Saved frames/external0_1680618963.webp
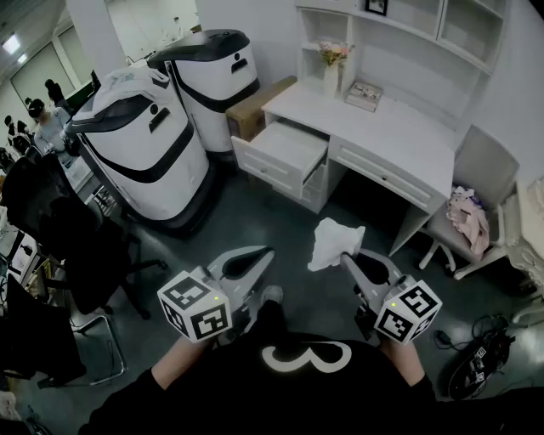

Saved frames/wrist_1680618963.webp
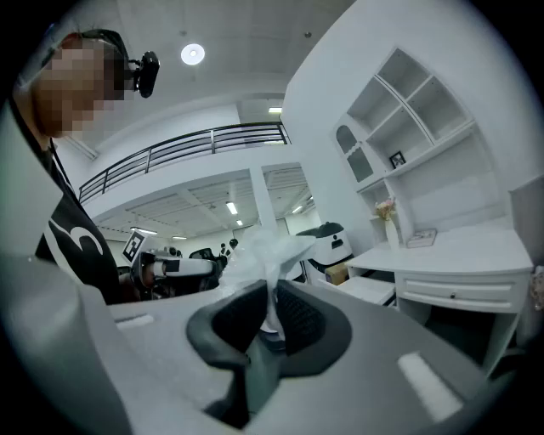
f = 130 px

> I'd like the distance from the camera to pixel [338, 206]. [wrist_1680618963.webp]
About 6 ft.
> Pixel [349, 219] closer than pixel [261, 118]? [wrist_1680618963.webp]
Yes.
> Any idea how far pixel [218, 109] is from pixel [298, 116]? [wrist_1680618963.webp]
About 8 ft.
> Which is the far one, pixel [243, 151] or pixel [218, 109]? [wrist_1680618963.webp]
Pixel [218, 109].
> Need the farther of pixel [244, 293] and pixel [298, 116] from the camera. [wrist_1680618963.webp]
Pixel [298, 116].
